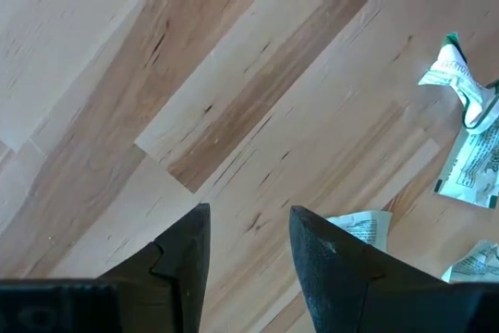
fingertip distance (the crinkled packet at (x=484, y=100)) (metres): 0.14
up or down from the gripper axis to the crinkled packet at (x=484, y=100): up
